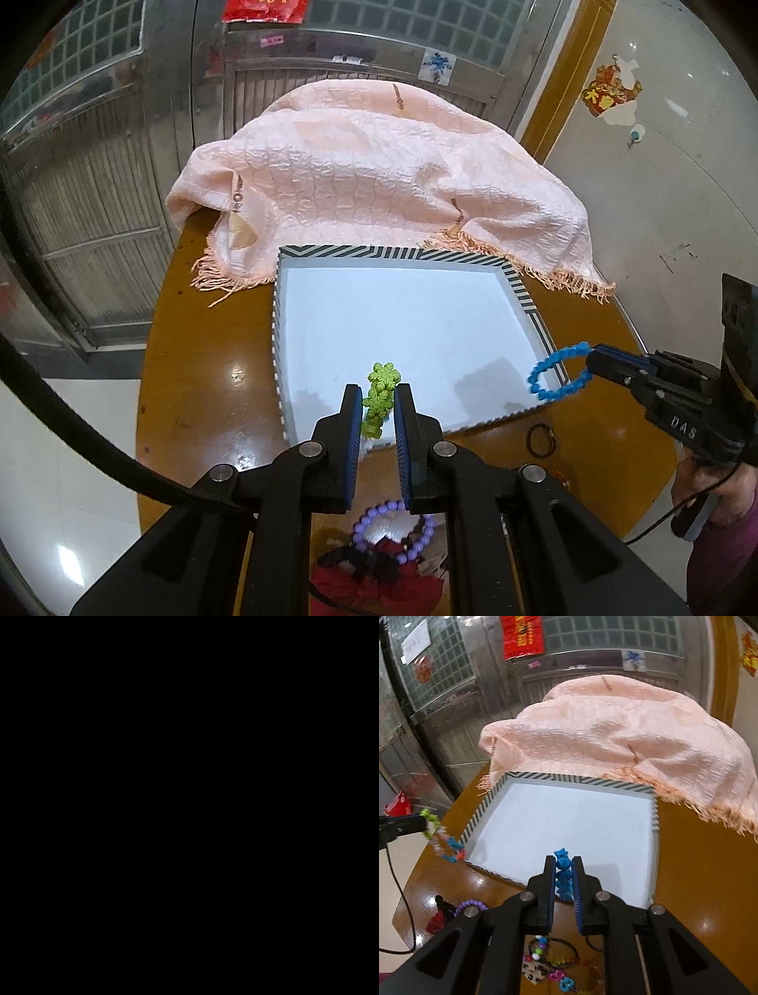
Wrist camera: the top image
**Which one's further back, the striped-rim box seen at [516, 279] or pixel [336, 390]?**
striped-rim box seen at [516, 279]

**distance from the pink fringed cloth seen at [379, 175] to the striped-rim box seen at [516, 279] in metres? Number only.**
0.242

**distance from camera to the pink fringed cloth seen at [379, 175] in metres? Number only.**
0.350

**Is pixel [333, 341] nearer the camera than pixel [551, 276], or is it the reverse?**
pixel [333, 341]

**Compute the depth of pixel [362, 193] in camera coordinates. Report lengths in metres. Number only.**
0.371

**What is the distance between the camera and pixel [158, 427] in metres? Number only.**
0.203

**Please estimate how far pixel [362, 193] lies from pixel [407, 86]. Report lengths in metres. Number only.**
0.299

